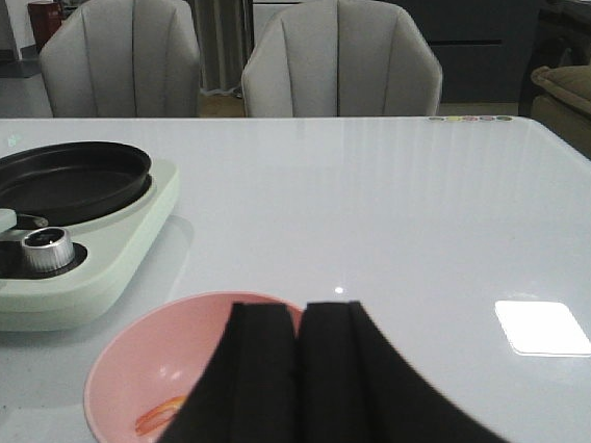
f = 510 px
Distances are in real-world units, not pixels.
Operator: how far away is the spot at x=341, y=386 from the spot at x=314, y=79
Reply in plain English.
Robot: The spot at x=314, y=79 and the spot at x=341, y=386 are 127.0 cm apart.
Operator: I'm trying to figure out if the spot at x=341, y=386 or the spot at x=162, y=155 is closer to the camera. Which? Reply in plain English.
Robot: Between the spot at x=341, y=386 and the spot at x=162, y=155, the lens is nearest to the spot at x=341, y=386.
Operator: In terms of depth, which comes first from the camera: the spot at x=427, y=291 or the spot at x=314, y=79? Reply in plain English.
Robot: From the camera's viewpoint, the closer of the spot at x=427, y=291 and the spot at x=314, y=79 is the spot at x=427, y=291.
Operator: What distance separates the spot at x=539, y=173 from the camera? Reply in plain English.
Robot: The estimated depth of the spot at x=539, y=173 from the camera is 66.3 cm.
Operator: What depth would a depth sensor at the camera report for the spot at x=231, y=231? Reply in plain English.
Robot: The spot at x=231, y=231 sits 53.9 cm from the camera.
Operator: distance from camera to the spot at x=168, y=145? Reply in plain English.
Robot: The spot at x=168, y=145 has a depth from the camera of 78.6 cm.
